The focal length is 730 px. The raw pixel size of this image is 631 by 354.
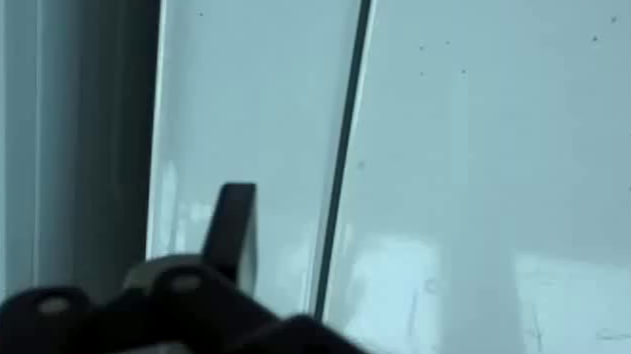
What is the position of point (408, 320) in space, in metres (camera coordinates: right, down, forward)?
(0.044, 0.068, 0.353)

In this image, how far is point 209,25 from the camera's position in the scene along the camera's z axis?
29.6 centimetres

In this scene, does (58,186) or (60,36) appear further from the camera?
(58,186)

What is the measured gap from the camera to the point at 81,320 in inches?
4.18

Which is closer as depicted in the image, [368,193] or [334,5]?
[334,5]

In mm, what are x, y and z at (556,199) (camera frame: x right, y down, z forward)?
(105, 10, 322)

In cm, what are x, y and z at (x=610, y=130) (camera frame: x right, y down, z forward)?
(12.4, -2.0, 30.8)

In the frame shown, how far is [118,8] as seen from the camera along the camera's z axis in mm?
330

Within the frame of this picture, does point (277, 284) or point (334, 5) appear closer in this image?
point (334, 5)

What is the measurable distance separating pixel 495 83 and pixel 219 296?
215mm

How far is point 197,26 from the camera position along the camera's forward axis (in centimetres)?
29.6

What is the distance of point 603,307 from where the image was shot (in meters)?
0.34

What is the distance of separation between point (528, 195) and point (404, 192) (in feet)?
0.18

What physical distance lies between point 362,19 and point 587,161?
0.12 metres

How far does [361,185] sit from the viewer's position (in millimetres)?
324

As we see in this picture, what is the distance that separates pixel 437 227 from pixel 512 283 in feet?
0.15

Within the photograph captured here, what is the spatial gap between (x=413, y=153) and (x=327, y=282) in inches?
2.98

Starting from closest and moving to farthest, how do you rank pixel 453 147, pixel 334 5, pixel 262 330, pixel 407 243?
pixel 262 330
pixel 334 5
pixel 453 147
pixel 407 243

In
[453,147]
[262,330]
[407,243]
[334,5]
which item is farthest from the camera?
[407,243]

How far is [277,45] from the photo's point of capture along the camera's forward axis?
298 millimetres

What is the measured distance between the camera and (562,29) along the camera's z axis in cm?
29.1

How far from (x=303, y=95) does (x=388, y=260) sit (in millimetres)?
88

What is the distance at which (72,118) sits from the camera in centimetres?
33.7
